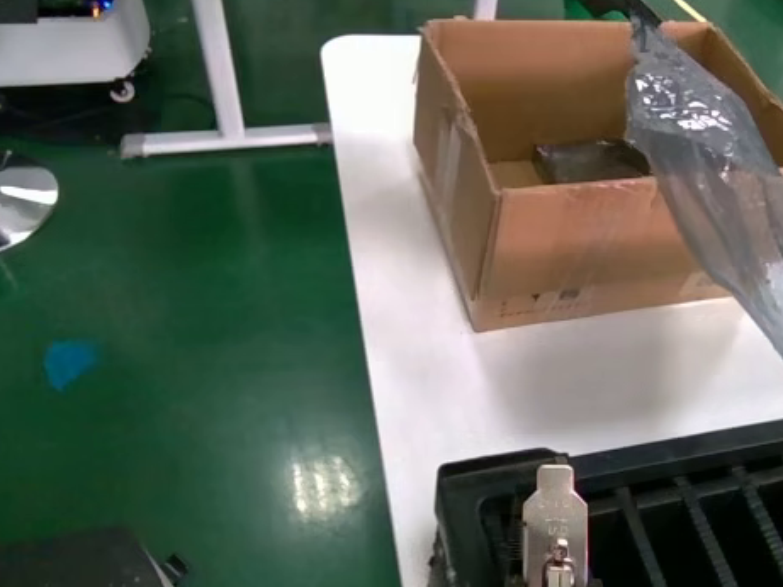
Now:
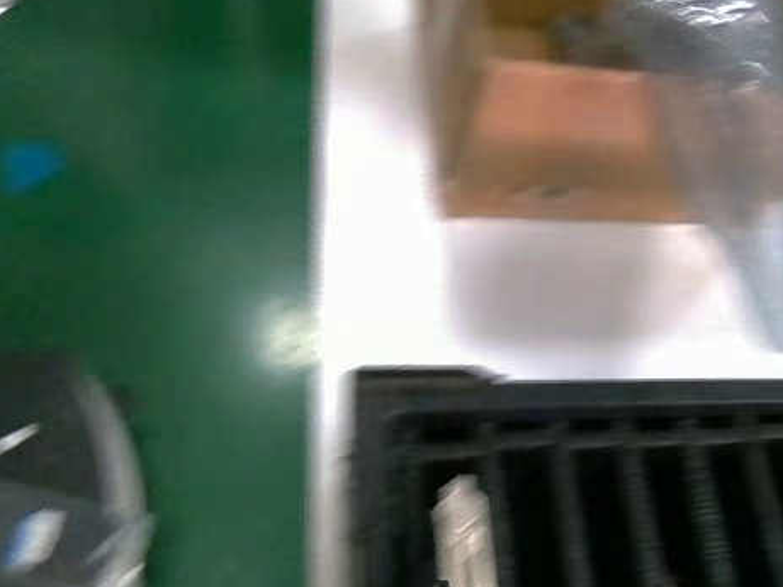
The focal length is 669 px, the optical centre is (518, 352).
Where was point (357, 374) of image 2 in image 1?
[441, 472]
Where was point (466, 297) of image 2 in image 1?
[507, 400]
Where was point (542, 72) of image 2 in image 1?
[545, 193]
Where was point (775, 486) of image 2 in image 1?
out of view
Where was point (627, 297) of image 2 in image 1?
[651, 375]
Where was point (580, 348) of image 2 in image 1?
[619, 428]
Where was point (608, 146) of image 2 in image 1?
[610, 245]
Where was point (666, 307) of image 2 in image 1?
[688, 378]
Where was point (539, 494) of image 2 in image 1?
[619, 556]
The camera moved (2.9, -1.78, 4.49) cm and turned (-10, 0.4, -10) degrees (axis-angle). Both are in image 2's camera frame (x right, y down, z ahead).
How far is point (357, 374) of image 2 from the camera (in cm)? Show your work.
Same point in image 1: (441, 472)
Lens distortion: small
Without the rotation = (441, 472) rotated by (10, -0.4, 10) degrees = (428, 339)
Disparity in x = 428 - 357 = 71 px
Pixels from centre = 428 - 518 = -90 px
Depth = (focal length * move right - pixels from centre * move ahead) / disparity = (669 * 2.9 - (-90) * 4.49) / 71 = (1940.1 - (-404.1)) / 71 = 2344.2 / 71 = 33.0 cm
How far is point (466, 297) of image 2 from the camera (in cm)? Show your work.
Same point in image 1: (507, 400)
Lens distortion: small
Without the rotation = (507, 400) rotated by (10, -0.4, 10) degrees = (504, 280)
Disparity in x = 504 - 466 = 38 px
Pixels from centre = 504 - 518 = -14 px
Depth = (focal length * move right - pixels from centre * move ahead) / disparity = (669 * 2.9 - (-14) * 4.49) / 38 = (1940.1 - (-62.86)) / 38 = 2002.96 / 38 = 52.7 cm
